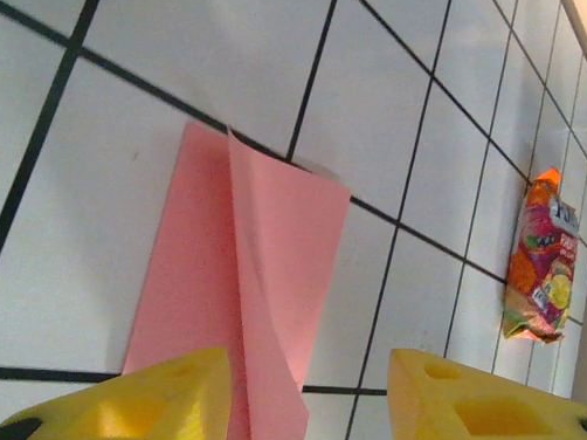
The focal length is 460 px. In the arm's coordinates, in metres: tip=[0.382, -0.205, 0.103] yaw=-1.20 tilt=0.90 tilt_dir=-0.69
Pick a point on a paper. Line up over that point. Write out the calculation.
Paper: at (269, 256)
Where the gripper would land: (105, 290)
Error right in the image ≈ 0.074 m
Error up in the image ≈ 0.002 m
Image right, in the arm's axes = (cos(yaw), sin(yaw)) = (cos(-1.20), sin(-1.20)) = (0.362, -0.932)
Image up, in the arm's axes = (-sin(yaw), cos(yaw)) = (0.932, 0.362)
Move = error right * image right + error up * image up = 0.074 * (0.362, -0.932) + 0.002 * (0.932, 0.362) = (0.029, -0.068) m
Target = tip + move = (0.382, -0.205) + (0.029, -0.068) = (0.411, -0.273) m
Distance to move = sqrt(0.029^2 + (-0.068)^2) = 0.074 m
Lined up already (within 0.02 m)? 0.074 >= 0.02, so no
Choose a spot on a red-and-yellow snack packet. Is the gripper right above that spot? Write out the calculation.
Red-and-yellow snack packet: at (539, 269)
Where the gripper would land: (105, 290)
Error right in the image ≈ 0.362 m
Error up in the image ≈ -0.045 m (measured parallel to the ground, though from here the point appears above the landing spot)
Image right, in the arm's axes = (cos(yaw), sin(yaw)) = (cos(-1.20), sin(-1.20)) = (0.362, -0.932)
Image up, in the arm's axes = (-sin(yaw), cos(yaw)) = (0.932, 0.362)
Move = error right * image right + error up * image up = 0.362 * (0.362, -0.932) + (-0.045) * (0.932, 0.362) = (0.089, -0.354) m
Target = tip + move = (0.382, -0.205) + (0.089, -0.354) = (0.471, -0.559) m
Distance to move = sqrt(0.089^2 + (-0.354)^2) = 0.365 m
Lined up (within 0.02 m)? 0.365 >= 0.02, so no
